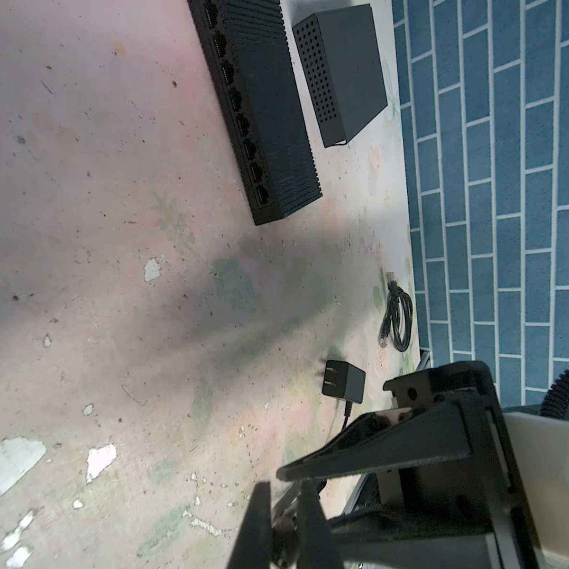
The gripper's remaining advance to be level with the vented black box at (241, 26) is 19.2 centimetres.
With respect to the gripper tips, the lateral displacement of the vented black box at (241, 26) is 2.2 centimetres left.
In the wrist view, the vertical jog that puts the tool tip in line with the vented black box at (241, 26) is 14.7 centimetres up.
